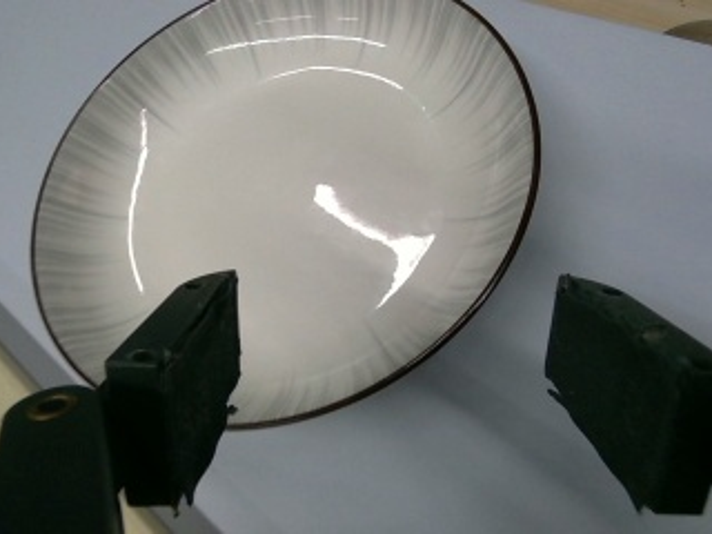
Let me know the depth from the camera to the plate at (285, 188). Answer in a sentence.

From the lens, the plate at (285, 188) is about 19.7 centimeters away.

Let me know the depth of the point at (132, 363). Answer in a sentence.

From the lens, the point at (132, 363) is about 6.5 centimeters away.

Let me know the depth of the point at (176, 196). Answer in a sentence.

From the lens, the point at (176, 196) is about 20.9 centimeters away.

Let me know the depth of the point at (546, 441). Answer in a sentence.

From the lens, the point at (546, 441) is about 14.5 centimeters away.

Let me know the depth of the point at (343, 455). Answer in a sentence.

From the lens, the point at (343, 455) is about 15.5 centimeters away.

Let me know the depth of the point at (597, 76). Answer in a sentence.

From the lens, the point at (597, 76) is about 18.9 centimeters away.

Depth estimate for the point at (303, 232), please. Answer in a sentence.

The range from the camera to the point at (303, 232) is 18.7 centimeters.

